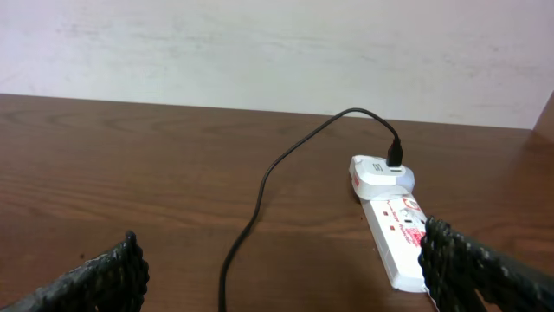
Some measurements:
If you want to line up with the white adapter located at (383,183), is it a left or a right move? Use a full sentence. Compared with the jaws, the white adapter is off to the right.
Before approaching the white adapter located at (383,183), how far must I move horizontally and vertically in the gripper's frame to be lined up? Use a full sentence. The alignment correction needed for the white adapter located at (383,183) in the gripper's own frame is 12.5 cm right and 9.3 cm down.
